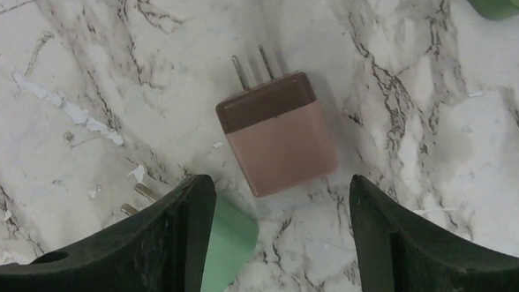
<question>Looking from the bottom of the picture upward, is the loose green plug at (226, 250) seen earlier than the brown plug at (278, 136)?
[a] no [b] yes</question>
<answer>[b]</answer>
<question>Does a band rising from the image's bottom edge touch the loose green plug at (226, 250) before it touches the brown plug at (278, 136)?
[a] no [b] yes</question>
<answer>[b]</answer>
